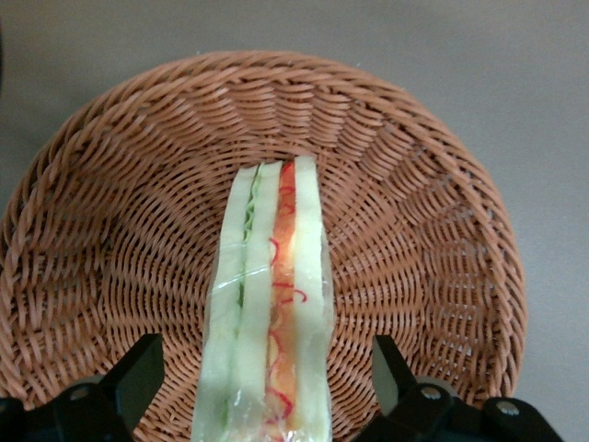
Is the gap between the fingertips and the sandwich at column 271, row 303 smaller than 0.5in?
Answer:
No
